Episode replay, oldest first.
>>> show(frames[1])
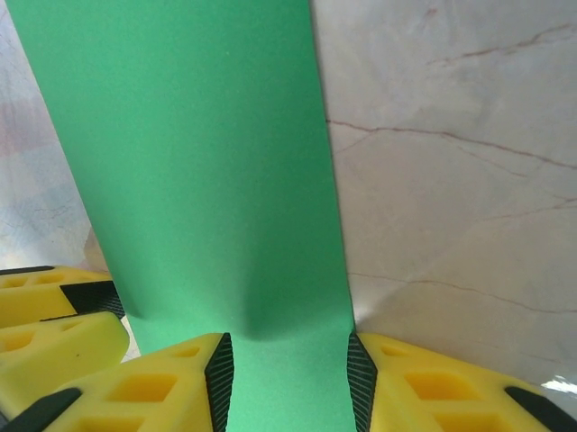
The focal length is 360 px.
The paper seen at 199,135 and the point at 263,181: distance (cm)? 2.0 centimeters
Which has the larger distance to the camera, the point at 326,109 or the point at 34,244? The point at 34,244
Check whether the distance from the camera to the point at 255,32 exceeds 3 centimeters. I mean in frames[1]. Yes
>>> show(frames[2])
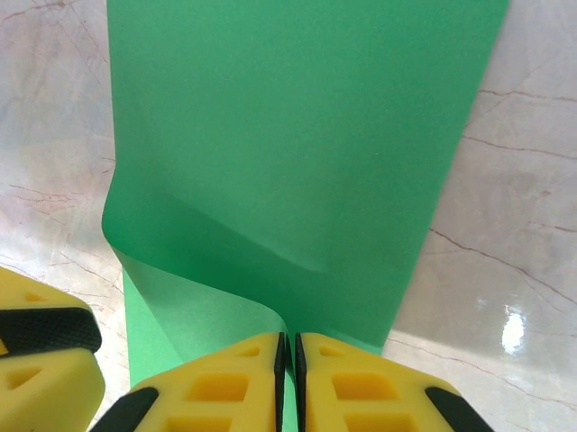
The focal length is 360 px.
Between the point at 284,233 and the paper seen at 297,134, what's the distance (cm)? 2.8 centimeters
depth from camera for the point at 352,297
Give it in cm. 10.0 centimeters
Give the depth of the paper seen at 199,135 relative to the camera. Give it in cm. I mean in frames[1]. 8.6 centimeters
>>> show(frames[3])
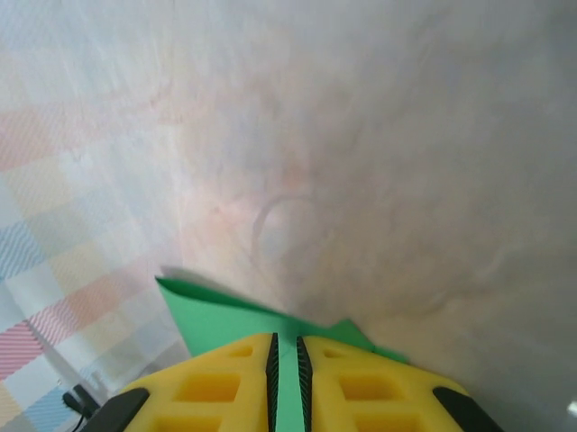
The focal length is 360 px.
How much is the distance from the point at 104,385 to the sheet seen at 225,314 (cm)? 35.5 centimeters
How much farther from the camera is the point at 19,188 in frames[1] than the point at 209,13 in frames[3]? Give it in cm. 9.4 centimeters
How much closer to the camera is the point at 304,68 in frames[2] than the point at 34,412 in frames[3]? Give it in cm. 58.2 centimeters
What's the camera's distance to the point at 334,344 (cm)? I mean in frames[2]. 8.1 centimeters
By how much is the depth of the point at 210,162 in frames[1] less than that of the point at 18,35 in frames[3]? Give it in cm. 3.1 centimeters
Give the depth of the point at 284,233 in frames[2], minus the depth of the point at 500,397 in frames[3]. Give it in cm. 3.9 centimeters
